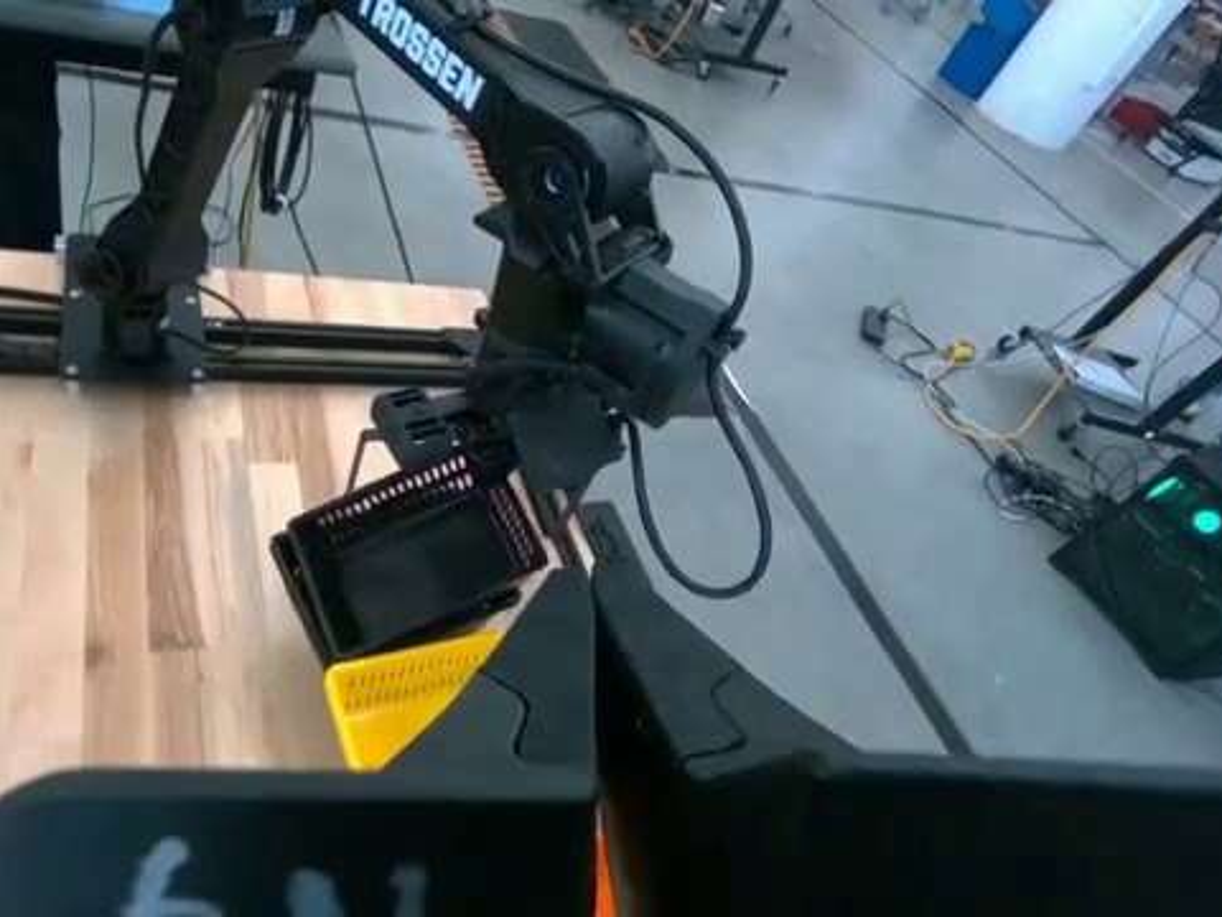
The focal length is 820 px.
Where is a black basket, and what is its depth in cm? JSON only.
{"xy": [403, 559], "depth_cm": 57.5}
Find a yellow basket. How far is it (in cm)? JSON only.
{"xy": [393, 689], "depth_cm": 57.2}
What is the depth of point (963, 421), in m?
3.035
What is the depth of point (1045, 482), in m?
2.848
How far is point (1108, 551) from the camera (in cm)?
248.9
